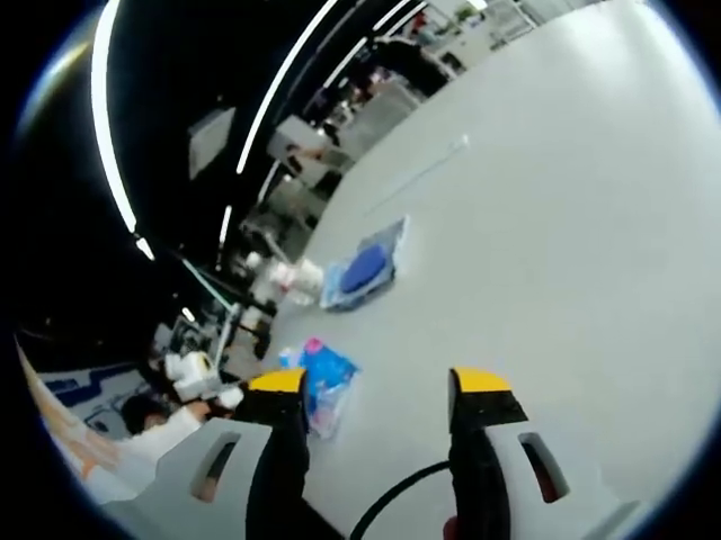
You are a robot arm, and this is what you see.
1. depth check: the spot at <270, 413> vs the spot at <381, 414>, which is farther
It would be the spot at <381, 414>.
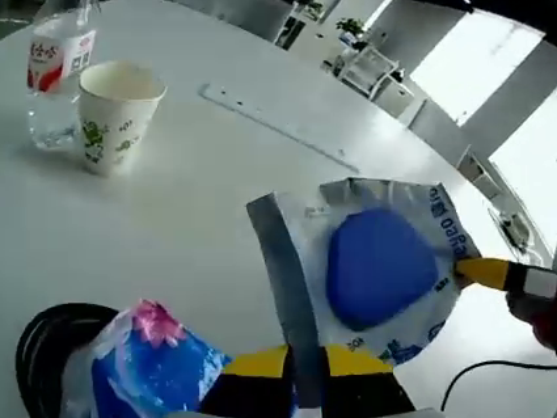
2. depth check: the spot at <268, 38> vs the spot at <88, 277>, which is farther
It would be the spot at <268, 38>.
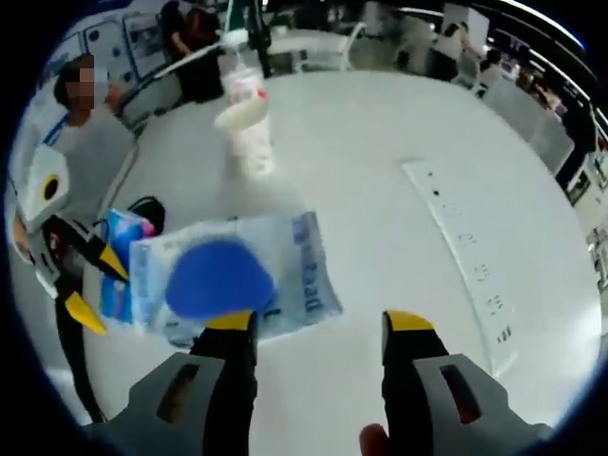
3. depth check: the spot at <289, 292> vs the spot at <288, 200>, which is farther
It would be the spot at <288, 200>.
